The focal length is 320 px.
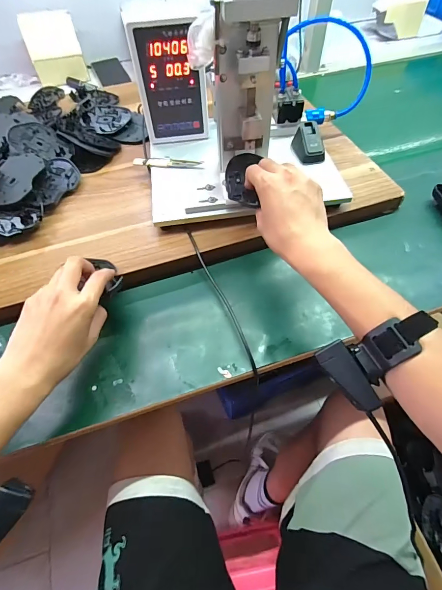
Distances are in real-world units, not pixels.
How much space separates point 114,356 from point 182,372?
0.092 meters

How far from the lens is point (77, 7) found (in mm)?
1017

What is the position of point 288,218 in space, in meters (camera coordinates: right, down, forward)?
(0.073, -0.084, 0.354)

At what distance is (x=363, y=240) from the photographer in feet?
1.662

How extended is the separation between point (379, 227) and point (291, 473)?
51.4 centimetres

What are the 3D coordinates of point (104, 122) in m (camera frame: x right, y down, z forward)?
(-0.236, -0.350, 0.657)

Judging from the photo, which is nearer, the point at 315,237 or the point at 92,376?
the point at 315,237

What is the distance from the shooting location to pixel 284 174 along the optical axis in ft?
1.178

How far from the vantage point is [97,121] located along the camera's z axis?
0.659m

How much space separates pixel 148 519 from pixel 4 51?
1.337m

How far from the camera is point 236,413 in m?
1.076

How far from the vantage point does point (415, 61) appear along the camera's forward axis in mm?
1031

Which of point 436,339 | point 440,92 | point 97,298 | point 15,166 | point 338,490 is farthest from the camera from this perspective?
point 440,92

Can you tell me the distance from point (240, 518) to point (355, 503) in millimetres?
499

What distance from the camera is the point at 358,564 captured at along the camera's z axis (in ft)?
1.358

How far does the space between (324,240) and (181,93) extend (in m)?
0.379

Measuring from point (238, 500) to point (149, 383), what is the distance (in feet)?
2.141

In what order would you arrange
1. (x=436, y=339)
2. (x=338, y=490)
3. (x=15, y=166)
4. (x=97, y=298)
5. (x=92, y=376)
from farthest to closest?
(x=15, y=166)
(x=338, y=490)
(x=92, y=376)
(x=97, y=298)
(x=436, y=339)

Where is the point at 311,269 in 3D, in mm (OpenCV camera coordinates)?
(92, -26, 330)

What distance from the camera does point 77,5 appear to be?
1.015 meters

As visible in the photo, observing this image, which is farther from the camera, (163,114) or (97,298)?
(163,114)

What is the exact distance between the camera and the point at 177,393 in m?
0.390

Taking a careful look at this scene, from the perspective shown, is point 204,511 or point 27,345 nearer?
point 27,345
